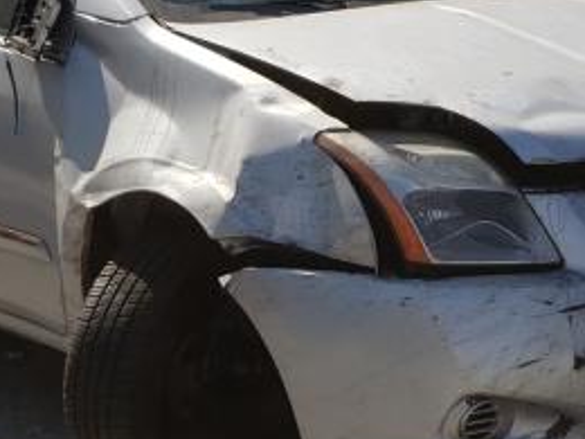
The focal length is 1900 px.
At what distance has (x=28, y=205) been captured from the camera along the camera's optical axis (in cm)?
474

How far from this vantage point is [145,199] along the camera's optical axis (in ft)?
14.2

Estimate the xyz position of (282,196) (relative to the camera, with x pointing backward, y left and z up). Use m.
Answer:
(-3.99, 0.02, 0.05)

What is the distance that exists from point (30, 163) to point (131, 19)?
0.47 metres

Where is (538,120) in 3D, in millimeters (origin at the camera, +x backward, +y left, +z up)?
(-3964, -512, 206)

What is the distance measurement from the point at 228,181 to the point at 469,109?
21.2 inches

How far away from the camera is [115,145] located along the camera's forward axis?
4433mm

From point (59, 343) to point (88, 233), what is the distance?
418mm

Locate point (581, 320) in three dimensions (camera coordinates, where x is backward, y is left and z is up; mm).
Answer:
(-3762, -571, -200)

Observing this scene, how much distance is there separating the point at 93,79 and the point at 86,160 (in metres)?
0.20

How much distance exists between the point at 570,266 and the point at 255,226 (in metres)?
0.67

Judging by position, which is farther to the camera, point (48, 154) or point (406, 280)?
point (48, 154)

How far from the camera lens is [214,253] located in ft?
13.9

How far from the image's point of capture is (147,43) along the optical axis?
446 centimetres

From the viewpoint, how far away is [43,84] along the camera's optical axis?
4696mm

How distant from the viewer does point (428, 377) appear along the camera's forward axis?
3791 mm

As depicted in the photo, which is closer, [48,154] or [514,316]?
[514,316]

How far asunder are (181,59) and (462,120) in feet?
2.43

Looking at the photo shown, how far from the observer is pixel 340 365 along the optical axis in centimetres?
389

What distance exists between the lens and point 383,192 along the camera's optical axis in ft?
12.7
